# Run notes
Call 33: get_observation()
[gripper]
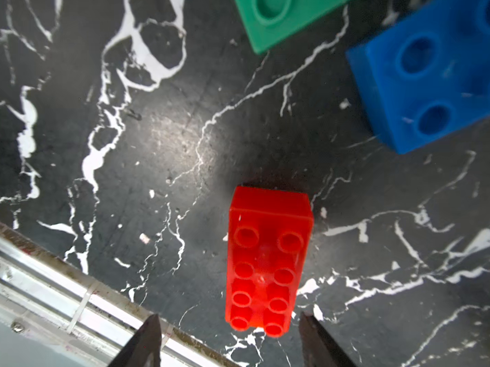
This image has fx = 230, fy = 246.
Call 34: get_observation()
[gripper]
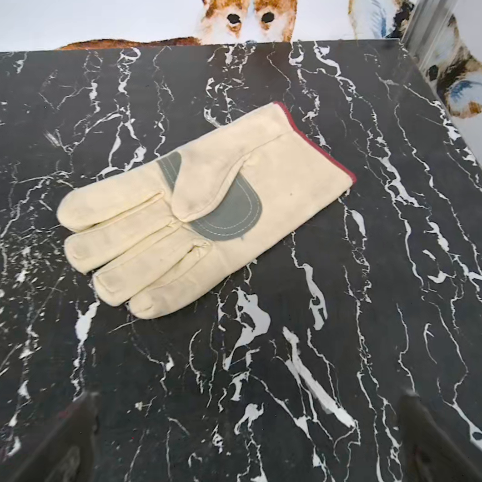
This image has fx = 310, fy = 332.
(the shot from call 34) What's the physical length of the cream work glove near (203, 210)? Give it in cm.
about 25.0 cm
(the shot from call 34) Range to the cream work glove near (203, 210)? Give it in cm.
about 26.7 cm
